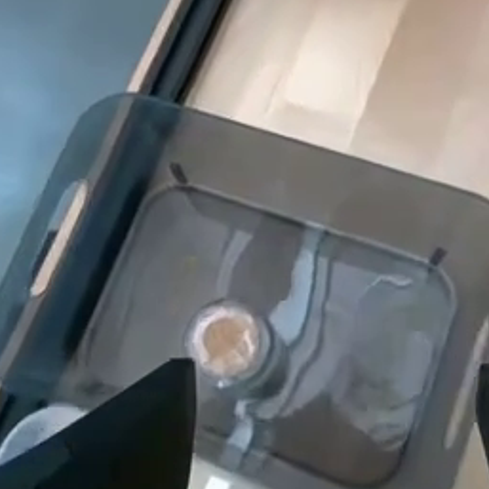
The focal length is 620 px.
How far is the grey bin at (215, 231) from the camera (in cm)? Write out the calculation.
Physical size ≈ 17.5 cm
Opposite edges: (198, 454), (321, 148)
Size in the image = √((321 - 198)² + (454 - 148)²) = 330 px
Depth = focal length × physical size / size in the image = 620 × 17.5 / 330 = 32.9 cm
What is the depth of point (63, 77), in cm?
131.2
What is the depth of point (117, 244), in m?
0.331
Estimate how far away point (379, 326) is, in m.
0.316
